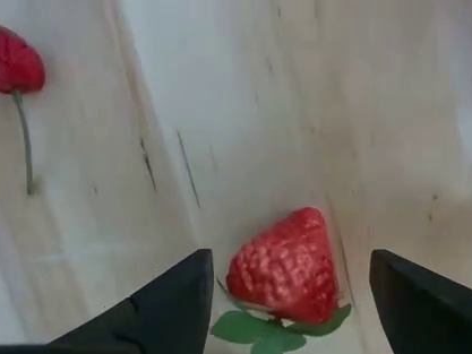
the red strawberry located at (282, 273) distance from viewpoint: 95mm
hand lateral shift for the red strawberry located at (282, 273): Left by 7mm
